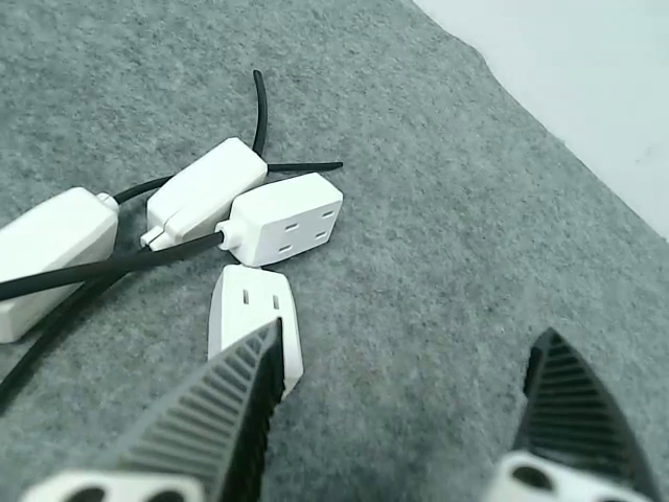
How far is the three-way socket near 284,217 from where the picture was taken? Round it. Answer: It's about 0.18 metres away.
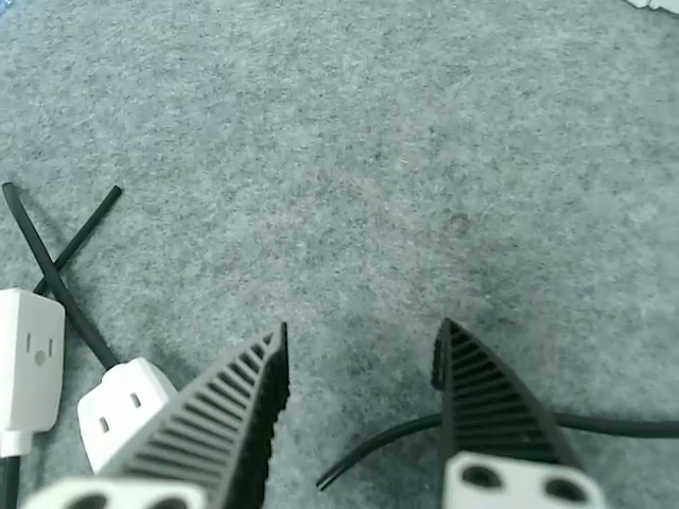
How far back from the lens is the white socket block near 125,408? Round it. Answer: It's roughly 0.15 metres from the lens.
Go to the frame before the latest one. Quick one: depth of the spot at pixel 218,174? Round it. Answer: Depth: 0.18 metres.
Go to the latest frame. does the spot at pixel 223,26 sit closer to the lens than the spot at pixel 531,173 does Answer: No
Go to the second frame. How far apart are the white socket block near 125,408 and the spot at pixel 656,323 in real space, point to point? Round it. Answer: Roughly 0.18 metres in a straight line.
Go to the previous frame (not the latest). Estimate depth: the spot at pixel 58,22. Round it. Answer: 0.22 metres from the camera.
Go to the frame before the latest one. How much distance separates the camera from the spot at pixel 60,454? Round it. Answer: 0.14 metres or so.
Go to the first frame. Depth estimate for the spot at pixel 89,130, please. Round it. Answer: About 0.20 metres.
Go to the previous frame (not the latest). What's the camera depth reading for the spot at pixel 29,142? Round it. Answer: I'd say 0.19 metres.
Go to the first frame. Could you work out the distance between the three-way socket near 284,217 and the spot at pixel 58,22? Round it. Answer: Approximately 0.15 metres.
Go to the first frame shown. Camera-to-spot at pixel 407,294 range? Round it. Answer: The spot at pixel 407,294 sits about 0.24 metres away.
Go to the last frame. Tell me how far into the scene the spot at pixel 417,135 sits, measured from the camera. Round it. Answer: Close to 0.22 metres.
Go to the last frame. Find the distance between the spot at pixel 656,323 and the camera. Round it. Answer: Roughly 0.17 metres.
